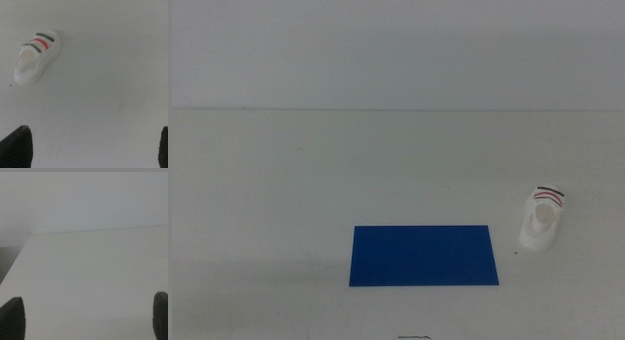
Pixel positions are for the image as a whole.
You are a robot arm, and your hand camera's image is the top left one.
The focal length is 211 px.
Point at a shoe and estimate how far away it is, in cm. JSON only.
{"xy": [37, 63], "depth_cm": 41.8}
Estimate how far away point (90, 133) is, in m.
0.377
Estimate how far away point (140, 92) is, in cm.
40.5
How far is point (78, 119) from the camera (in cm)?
38.7
